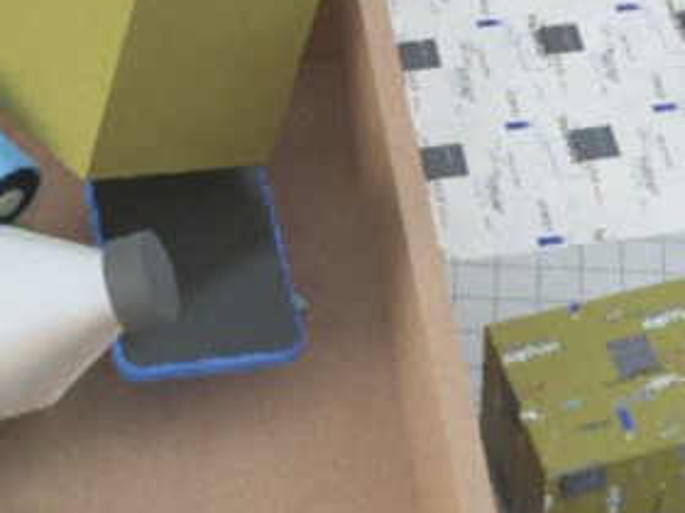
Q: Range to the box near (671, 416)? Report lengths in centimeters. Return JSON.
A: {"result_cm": 57.8}
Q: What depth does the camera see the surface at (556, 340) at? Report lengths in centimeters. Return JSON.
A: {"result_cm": 60.0}
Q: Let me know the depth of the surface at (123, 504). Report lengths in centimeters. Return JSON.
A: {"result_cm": 65.0}
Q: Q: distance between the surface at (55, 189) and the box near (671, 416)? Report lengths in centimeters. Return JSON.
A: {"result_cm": 30.5}
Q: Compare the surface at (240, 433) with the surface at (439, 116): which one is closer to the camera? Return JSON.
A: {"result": "surface at (240, 433)"}
